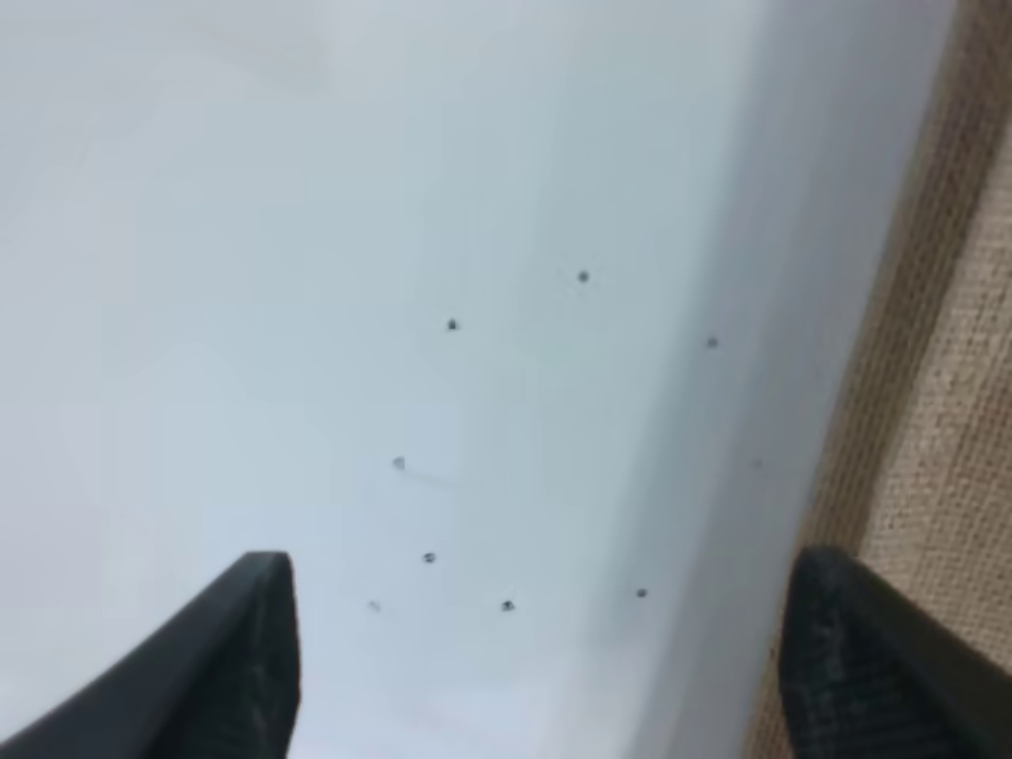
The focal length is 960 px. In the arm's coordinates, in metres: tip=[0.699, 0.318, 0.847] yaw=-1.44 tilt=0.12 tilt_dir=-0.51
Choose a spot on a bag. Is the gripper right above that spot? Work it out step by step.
Bag: at (949, 413)
Spot straight below the gripper: (494, 372)
Error right in the picture ≈ 0.087 m
Error up in the picture ≈ 0.003 m
Picture right, in the arm's axes = (cos(yaw), sin(yaw)) = (cos(-1.44), sin(-1.44)) = (0.130, -0.991)
Picture up, in the arm's axes = (-sin(yaw), cos(yaw)) = (0.991, 0.130)
Move = error right × picture right + error up × picture up = 0.087 × (0.130, -0.991) + 0.003 × (0.991, 0.130) = (0.014, -0.086) m
New position = tip + move = (0.699, 0.318) + (0.014, -0.086) = (0.713, 0.232) m
Length of the move = √(0.014² + (-0.086)²) = 0.087 m
Lined up (within 0.02 m)? 0.087 ≥ 0.02, so no
